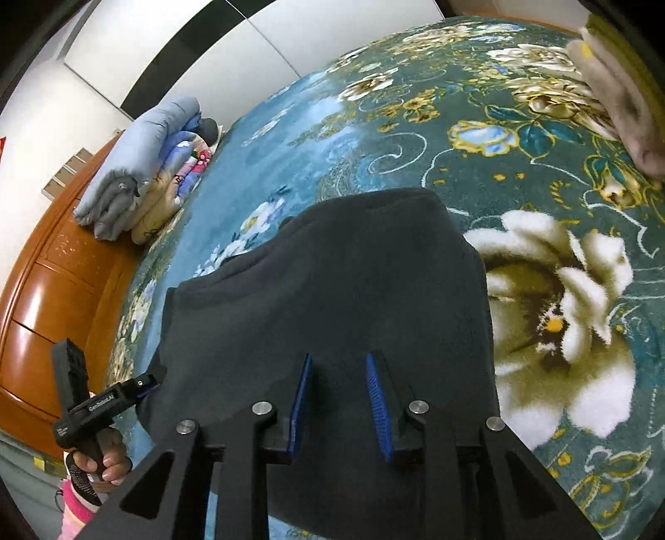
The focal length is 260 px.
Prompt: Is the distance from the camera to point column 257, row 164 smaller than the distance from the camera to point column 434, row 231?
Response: No.

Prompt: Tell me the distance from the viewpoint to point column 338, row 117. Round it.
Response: 16 in.

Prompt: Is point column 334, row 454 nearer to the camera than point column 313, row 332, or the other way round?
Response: Point column 334, row 454.

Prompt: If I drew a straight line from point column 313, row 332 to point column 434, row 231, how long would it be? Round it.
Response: 4 in.

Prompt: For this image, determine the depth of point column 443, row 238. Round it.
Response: 6 in.

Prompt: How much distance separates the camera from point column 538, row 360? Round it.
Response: 4 in.

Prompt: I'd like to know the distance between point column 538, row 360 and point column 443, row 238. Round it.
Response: 4 in.

